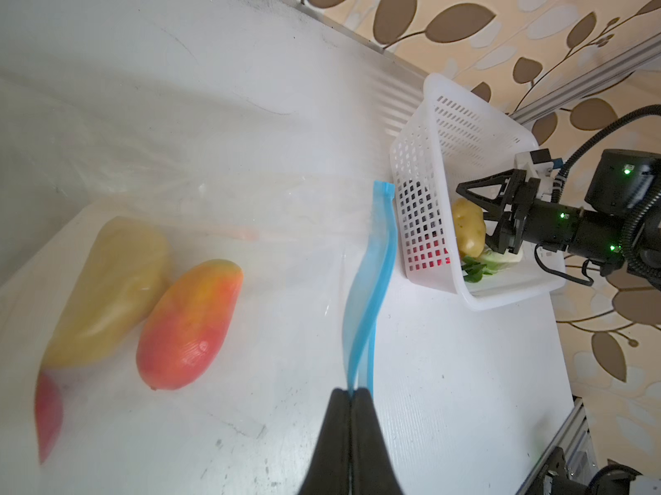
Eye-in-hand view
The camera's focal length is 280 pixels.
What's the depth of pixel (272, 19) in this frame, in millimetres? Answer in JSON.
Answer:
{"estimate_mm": 336}
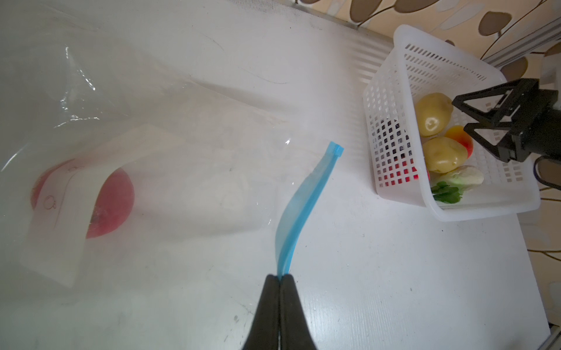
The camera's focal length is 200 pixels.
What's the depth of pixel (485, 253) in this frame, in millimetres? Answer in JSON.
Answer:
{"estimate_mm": 447}
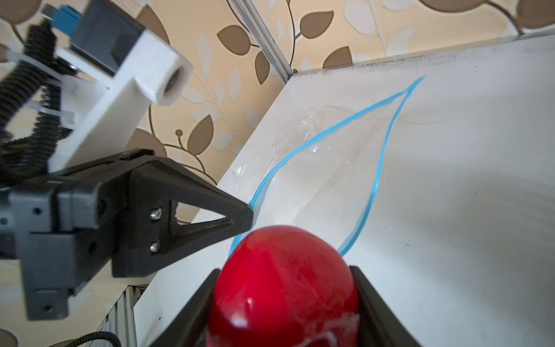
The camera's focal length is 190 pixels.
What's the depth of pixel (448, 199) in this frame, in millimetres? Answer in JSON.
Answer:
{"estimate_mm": 222}
